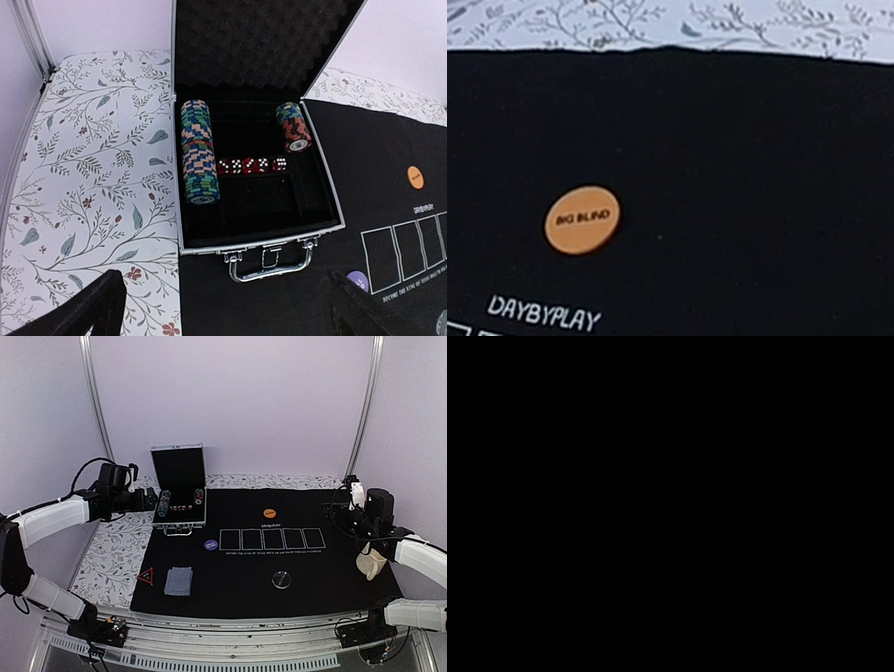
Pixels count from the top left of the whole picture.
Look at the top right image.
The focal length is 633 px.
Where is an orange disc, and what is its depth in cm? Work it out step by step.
Pixel: (581, 220)
Edge pixels: (554, 248), (611, 192)
Apparent size = √((611 - 554)² + (248 - 192)²) = 80 px
True size ≈ 4.9 cm
Depth = focal length × true size / apparent size = 633 × 4.9 / 80 = 38.8 cm
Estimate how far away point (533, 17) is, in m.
0.548
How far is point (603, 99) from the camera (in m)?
0.449
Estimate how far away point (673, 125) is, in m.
0.422
